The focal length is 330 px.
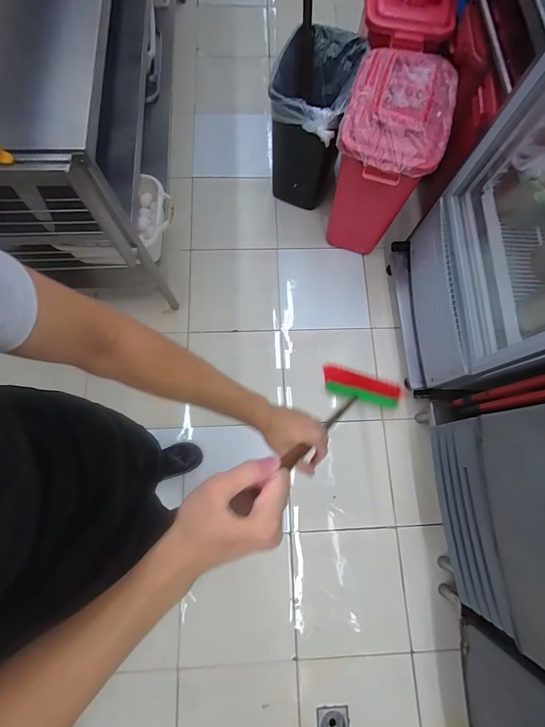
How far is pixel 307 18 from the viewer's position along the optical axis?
3.804ft

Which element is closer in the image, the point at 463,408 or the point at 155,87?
the point at 463,408

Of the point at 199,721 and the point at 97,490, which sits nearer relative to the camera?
the point at 97,490

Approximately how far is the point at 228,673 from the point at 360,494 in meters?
0.774

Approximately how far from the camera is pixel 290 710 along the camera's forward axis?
3.625 feet

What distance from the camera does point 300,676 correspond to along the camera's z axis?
1140 mm

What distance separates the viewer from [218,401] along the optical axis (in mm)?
447

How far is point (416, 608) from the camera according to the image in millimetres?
1198

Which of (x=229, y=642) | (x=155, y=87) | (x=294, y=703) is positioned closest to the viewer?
(x=294, y=703)

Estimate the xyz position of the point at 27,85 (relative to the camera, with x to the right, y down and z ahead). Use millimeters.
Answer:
(-855, -969, 1153)

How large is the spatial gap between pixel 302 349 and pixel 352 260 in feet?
1.625

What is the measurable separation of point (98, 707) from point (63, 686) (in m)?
1.311

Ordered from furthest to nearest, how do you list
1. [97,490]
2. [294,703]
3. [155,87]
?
[155,87] > [294,703] > [97,490]

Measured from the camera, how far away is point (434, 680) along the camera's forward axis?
126.0cm

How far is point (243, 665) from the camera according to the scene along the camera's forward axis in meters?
1.166

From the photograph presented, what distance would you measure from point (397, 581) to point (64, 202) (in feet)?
5.135

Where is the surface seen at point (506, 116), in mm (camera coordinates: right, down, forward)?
(646, -680, 911)

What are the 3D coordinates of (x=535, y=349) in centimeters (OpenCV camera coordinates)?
(61.7, -3.4, 77.7)

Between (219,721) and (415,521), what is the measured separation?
95.5 cm

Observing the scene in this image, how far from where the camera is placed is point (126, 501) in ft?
1.646

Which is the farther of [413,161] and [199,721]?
[199,721]

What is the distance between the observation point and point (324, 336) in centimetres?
144.9

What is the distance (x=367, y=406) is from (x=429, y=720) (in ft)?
3.780
